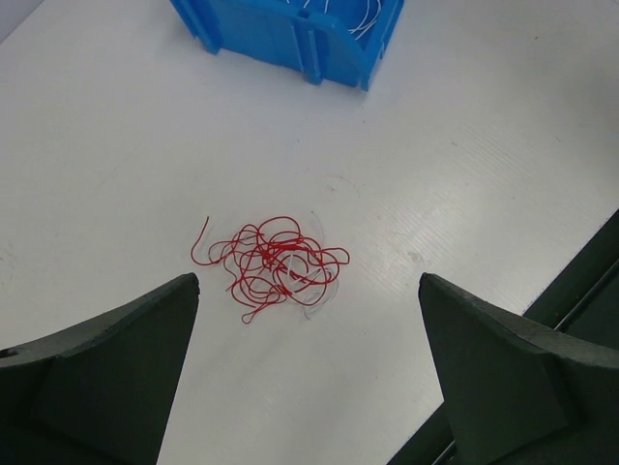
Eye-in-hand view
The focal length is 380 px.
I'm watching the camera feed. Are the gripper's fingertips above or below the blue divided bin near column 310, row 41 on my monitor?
below
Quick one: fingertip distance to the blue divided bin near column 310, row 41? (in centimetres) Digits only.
28.6
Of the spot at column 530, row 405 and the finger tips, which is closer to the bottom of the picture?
the spot at column 530, row 405
